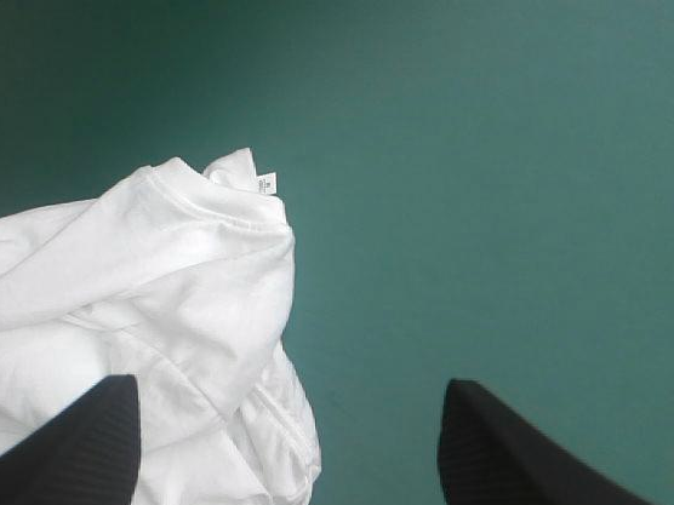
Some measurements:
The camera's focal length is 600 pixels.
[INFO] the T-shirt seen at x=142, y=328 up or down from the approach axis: down
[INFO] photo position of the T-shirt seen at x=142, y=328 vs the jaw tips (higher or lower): higher
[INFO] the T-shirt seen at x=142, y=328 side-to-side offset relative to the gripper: 8.6 centimeters left
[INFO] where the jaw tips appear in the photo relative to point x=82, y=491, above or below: above
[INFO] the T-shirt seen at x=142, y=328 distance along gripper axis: 21.5 centimeters
